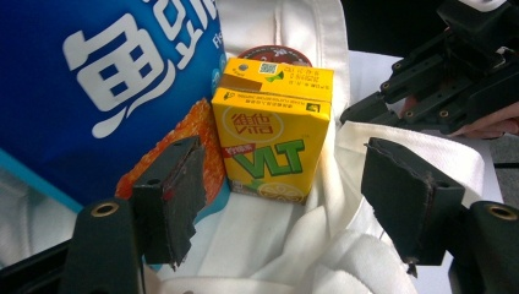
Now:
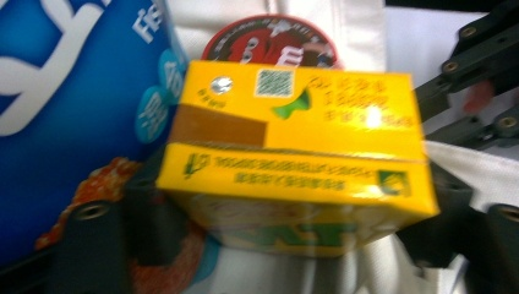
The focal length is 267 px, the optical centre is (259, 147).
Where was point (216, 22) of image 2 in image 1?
[241, 49]
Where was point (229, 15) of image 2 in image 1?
[250, 45]
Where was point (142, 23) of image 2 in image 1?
[216, 39]
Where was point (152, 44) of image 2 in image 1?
[218, 49]
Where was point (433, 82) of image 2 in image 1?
[375, 94]
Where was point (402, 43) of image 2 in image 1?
[369, 75]
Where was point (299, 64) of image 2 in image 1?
hidden
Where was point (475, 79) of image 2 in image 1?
[402, 94]
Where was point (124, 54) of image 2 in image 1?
[208, 50]
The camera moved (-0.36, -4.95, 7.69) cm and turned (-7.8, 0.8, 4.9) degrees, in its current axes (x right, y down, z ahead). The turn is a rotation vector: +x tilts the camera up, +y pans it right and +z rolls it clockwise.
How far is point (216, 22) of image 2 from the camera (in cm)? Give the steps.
Match in image 1: (241, 49)
Lens distortion: small
Corrected for the turn = (241, 49) rotated by (7.8, -0.8, -4.9) degrees = (226, 7)
Disparity in y = 7 - 22 = -15 px
Pixels from centre = 7 - 147 = -140 px
Depth = (focal length * move down - pixels from centre * move ahead) / disparity = (267 * (-4.95) - (-140) * 7.69) / (-15) = (-1321.65 - (-1076.6)) / (-15) = -245.05 / (-15) = 16.3 cm
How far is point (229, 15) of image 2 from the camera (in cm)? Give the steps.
Match in image 1: (250, 45)
Lens distortion: small
Corrected for the turn = (250, 45) rotated by (7.8, -0.8, -4.9) degrees = (235, 2)
Disparity in y = 2 - 15 = -13 px
Pixels from centre = 2 - 147 = -145 px
Depth = (focal length * move down - pixels from centre * move ahead) / disparity = (267 * (-4.95) - (-145) * 7.69) / (-13) = (-1321.65 - (-1115.05)) / (-13) = -206.6 / (-13) = 15.9 cm
